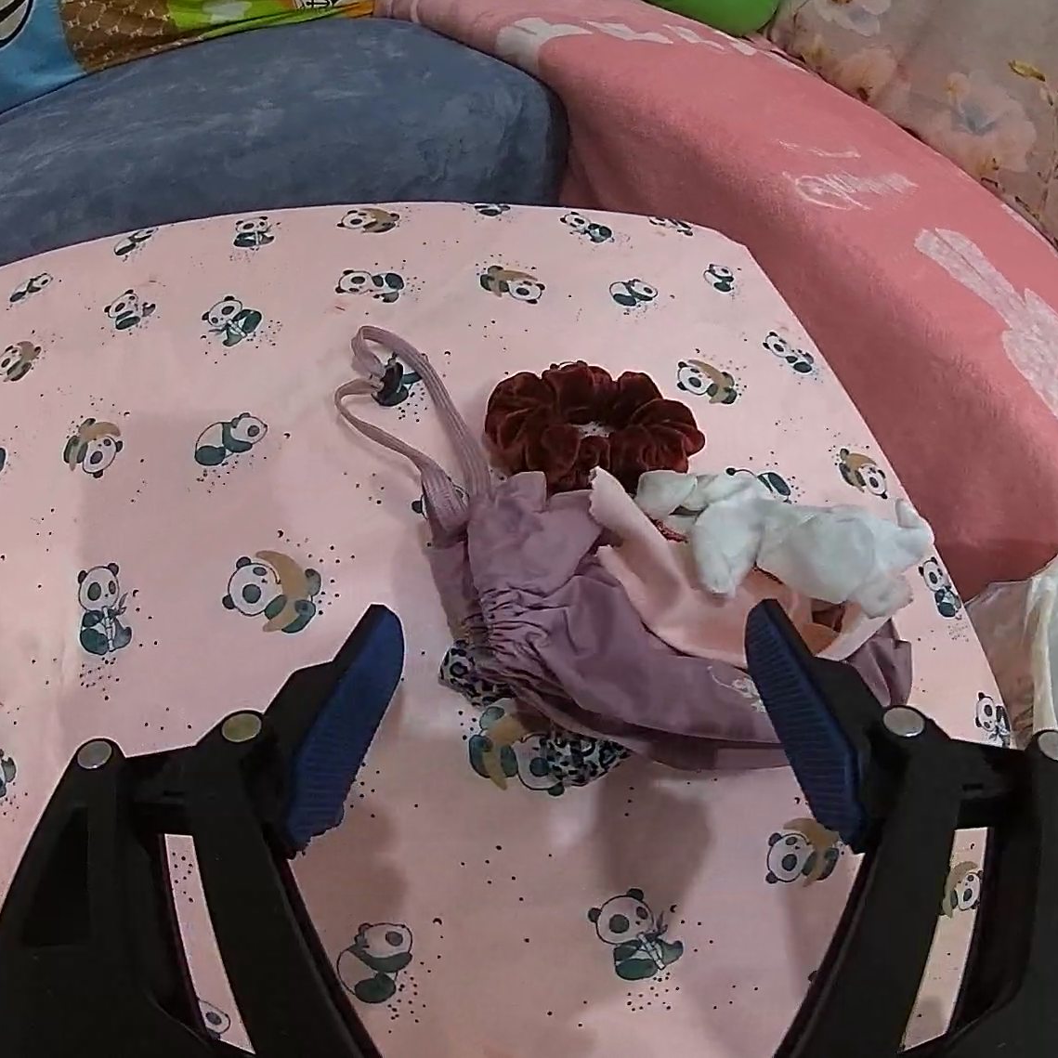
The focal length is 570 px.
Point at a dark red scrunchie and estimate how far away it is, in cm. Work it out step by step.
Location: (592, 417)
Edges: (484, 427), (698, 427)
Apparent size = 698 - 484 = 214 px
True size: about 8.6 cm
Distance = focal length * true size / apparent size = 570 * 8.6 / 214 = 22.9 cm
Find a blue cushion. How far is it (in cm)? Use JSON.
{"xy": [239, 138], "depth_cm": 35.5}
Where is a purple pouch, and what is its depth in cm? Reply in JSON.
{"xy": [610, 631], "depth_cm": 13.6}
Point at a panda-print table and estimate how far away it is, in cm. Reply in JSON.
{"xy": [99, 594], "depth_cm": 15.0}
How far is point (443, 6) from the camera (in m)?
0.573
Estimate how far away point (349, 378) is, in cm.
23.1
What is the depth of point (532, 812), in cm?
15.6
